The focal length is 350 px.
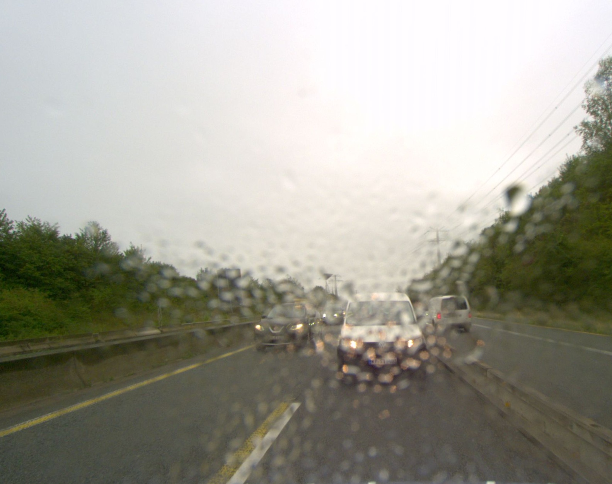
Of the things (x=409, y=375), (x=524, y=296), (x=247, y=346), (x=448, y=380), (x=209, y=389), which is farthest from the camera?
(x=524, y=296)

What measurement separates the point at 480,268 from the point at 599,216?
77.2 feet

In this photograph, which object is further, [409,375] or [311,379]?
[311,379]

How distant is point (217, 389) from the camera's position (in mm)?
7330

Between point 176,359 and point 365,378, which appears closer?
point 365,378

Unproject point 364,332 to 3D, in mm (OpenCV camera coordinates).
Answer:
(1256, 1897, 7160)

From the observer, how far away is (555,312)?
2038 centimetres

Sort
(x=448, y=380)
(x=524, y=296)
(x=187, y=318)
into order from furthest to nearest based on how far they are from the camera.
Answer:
(x=187, y=318) > (x=524, y=296) > (x=448, y=380)

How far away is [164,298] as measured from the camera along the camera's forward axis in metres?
59.9

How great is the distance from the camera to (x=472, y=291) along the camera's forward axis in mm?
42594

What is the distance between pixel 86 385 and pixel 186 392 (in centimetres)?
220

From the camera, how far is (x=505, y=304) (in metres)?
30.0

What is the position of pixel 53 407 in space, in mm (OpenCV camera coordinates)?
(-4428, 3017, 6852)

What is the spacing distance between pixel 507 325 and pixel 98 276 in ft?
147

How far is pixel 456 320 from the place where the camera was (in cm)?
1262

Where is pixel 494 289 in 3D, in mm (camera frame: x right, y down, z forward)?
(19821, 4702, 33842)

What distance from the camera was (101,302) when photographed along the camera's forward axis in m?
45.0

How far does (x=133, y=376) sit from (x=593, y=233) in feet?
94.5

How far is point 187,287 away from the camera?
221ft

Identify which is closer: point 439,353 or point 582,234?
point 439,353

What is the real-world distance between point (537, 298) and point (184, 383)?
26166mm

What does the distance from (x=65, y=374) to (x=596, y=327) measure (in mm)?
18430

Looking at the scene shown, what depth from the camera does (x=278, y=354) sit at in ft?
39.4
